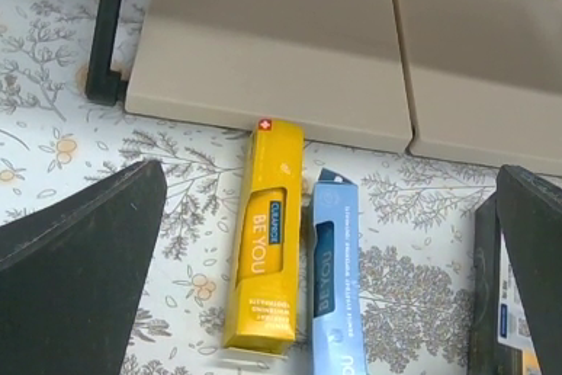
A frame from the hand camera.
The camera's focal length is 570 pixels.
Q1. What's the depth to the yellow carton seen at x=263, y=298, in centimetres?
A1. About 35.0 cm

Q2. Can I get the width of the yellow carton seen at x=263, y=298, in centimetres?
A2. About 4.3 cm

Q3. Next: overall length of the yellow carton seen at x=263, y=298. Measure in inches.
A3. About 6.3 in

